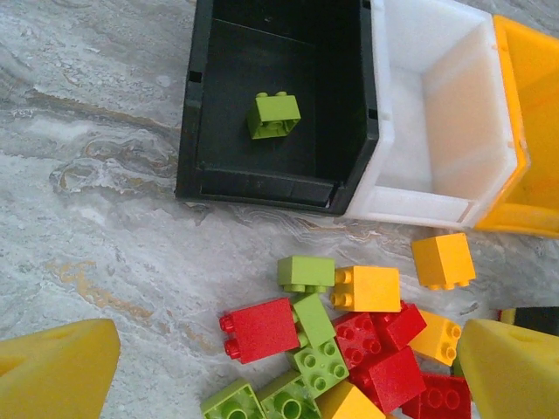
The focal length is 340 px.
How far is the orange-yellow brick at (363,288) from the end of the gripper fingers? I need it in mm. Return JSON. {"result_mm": 161}
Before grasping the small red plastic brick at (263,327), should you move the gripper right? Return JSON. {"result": false}
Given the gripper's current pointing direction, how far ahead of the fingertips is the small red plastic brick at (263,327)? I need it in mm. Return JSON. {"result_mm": 92}
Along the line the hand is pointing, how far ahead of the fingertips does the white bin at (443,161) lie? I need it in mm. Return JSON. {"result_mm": 238}
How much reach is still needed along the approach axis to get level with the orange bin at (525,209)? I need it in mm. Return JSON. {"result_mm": 200}
